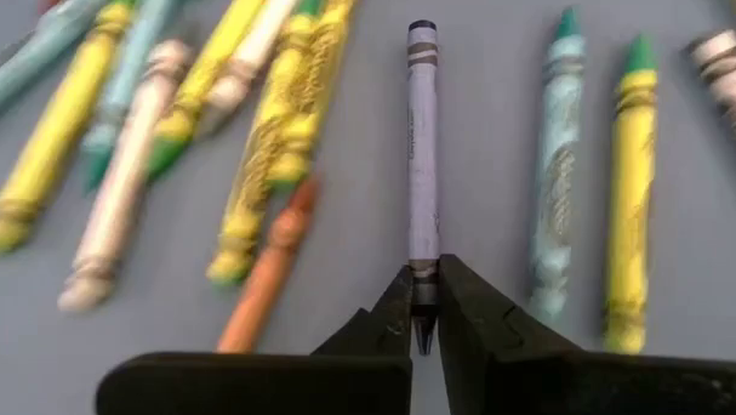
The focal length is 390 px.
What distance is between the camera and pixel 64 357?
111mm

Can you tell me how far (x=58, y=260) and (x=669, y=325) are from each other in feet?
0.574

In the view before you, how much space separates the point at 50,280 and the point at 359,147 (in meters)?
0.098

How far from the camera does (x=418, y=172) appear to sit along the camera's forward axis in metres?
0.106

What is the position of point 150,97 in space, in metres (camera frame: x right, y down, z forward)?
(-0.063, -0.032, 0.113)

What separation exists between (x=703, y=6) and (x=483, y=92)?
74 millimetres

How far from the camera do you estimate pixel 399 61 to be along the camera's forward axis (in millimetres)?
119

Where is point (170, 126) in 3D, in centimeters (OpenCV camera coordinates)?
(-5.7, -2.3, 11.3)

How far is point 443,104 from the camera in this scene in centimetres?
11.7

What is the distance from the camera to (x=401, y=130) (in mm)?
116

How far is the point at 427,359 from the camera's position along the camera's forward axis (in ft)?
0.352

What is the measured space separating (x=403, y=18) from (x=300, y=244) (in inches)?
2.98

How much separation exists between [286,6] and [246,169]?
0.050 metres

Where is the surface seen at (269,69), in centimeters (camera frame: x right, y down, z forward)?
(-3.0, -4.2, 11.9)

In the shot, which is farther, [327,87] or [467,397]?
[327,87]

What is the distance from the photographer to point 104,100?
0.373 feet

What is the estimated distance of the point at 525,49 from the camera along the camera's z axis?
0.388ft

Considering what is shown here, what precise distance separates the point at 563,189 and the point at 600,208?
0.58 inches

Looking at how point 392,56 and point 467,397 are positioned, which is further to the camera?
point 392,56

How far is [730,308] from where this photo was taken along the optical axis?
10.7cm

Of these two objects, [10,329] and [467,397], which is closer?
[467,397]
